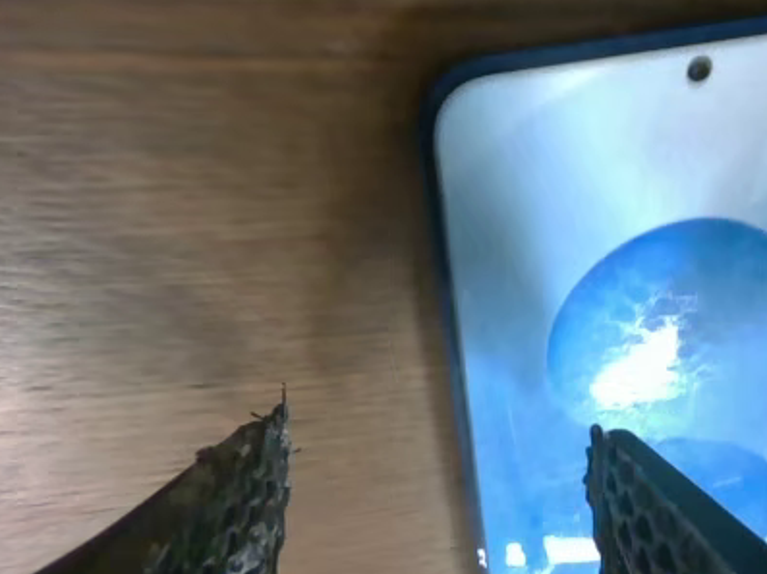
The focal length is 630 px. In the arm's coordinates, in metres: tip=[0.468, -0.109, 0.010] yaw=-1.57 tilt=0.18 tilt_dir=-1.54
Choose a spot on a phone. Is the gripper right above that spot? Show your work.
Phone: at (675, 169)
Where the gripper would land: (427, 382)
Gap right in the image ≈ 0.033 m
Gap up in the image ≈ 0.042 m
Image right, in the arm's axes = (cos(yaw), sin(yaw)) = (cos(-1.57), sin(-1.57)) = (0.001, -1.000)
Image up, in the arm's axes = (-sin(yaw), cos(yaw)) = (1.000, 0.001)
Move = gap right × image right + gap up × image up = 0.033 × (0.001, -1.000) + 0.042 × (1.000, 0.001) = (0.042, -0.033) m
Target = tip + move = (0.468, -0.109) + (0.042, -0.033) = (0.510, -0.142) m
Distance to move = √(0.042² + (-0.033)²) = 0.053 m
Lined up (within 0.02 m)? 0.053 ≥ 0.02, so no
